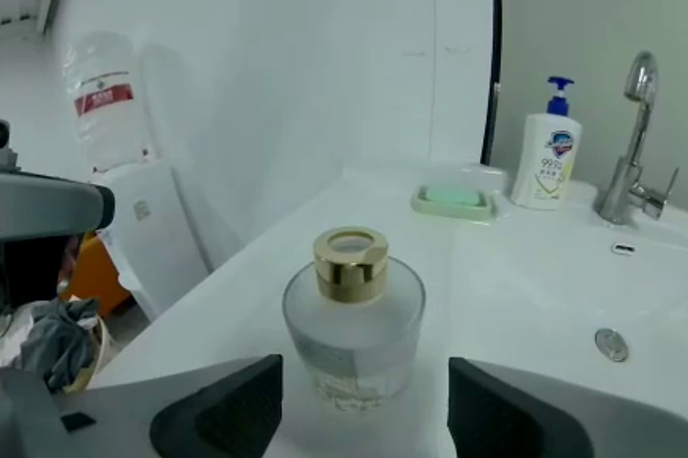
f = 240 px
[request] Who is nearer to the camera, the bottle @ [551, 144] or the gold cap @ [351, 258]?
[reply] the gold cap
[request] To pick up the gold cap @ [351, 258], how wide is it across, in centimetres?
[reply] 2.9 centimetres
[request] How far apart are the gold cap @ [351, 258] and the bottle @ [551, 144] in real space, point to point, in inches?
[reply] 14.2 inches
